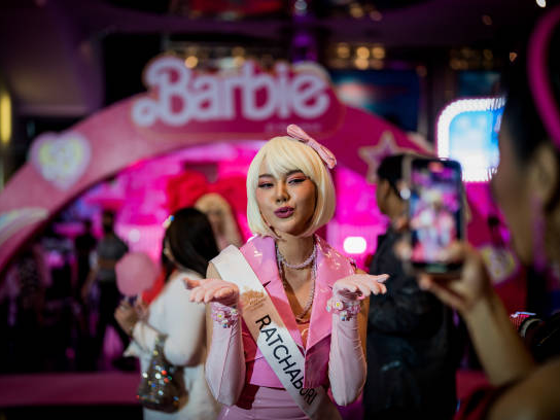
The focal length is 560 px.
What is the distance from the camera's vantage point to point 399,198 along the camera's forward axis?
2837 millimetres

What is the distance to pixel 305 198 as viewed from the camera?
6.17 feet

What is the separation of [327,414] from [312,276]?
1.52 feet

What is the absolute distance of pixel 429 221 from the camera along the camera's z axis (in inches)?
38.7

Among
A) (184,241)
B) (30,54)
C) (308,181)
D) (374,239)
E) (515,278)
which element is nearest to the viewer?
(308,181)

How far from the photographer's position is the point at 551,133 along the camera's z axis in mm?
908

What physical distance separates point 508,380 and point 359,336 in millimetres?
785

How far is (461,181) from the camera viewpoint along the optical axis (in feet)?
3.56

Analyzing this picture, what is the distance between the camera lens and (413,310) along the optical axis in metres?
2.55

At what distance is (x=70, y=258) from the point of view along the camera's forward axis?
10.5 m

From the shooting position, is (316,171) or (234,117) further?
(234,117)

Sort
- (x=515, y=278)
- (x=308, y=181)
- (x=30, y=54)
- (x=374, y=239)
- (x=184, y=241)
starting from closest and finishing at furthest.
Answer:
1. (x=308, y=181)
2. (x=184, y=241)
3. (x=515, y=278)
4. (x=374, y=239)
5. (x=30, y=54)

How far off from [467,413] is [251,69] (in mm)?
5330

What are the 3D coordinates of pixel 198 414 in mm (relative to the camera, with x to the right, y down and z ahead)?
(-367, 915, 2528)

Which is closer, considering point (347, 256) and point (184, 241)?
point (347, 256)

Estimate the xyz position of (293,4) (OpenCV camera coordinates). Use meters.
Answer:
(0.25, -3.71, 10.18)

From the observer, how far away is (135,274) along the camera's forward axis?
301 cm

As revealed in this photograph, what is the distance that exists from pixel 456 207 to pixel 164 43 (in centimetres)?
1205

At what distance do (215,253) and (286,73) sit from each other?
11.7 feet

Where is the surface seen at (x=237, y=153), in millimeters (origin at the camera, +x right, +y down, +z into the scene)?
(-662, -869, 8743)

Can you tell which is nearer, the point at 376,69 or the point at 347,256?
the point at 347,256

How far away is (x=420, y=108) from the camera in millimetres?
11893

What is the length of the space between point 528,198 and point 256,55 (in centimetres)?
1142
